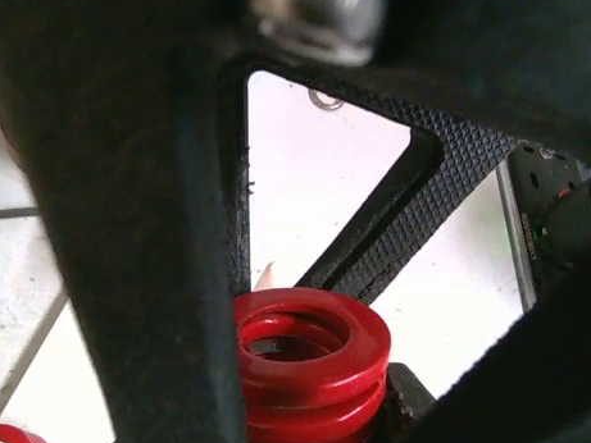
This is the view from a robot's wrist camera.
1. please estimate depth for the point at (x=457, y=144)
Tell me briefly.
The range from the camera to the point at (x=457, y=144) is 95 millimeters.
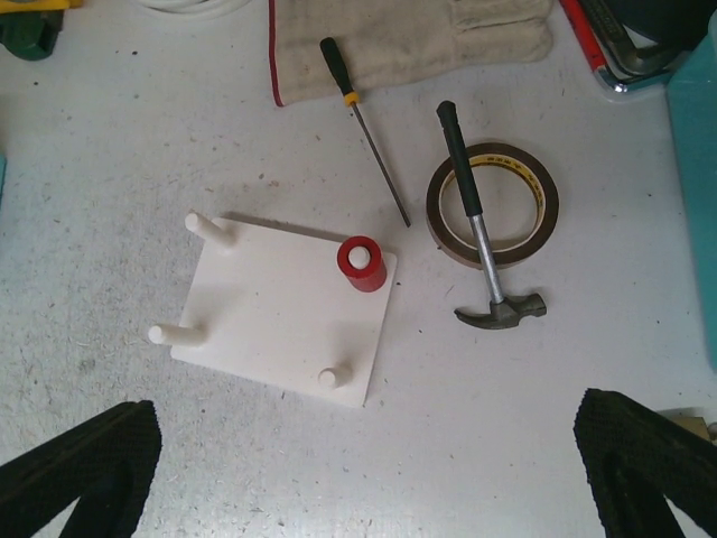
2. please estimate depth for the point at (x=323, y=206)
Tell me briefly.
The range from the camera to the point at (x=323, y=206) is 370 millimeters.
